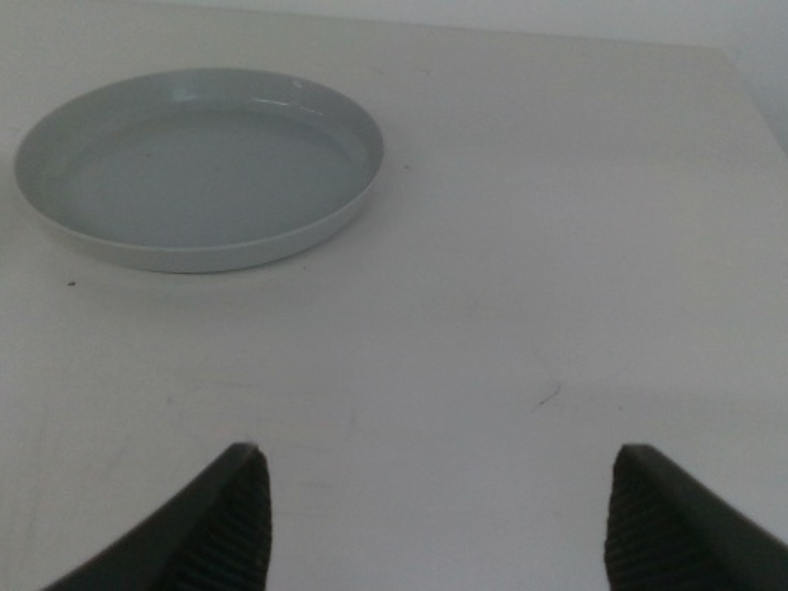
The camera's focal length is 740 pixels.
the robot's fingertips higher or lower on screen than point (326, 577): higher
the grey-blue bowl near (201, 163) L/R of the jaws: left
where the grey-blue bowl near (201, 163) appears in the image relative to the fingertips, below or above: above
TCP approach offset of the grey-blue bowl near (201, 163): 0.312 metres
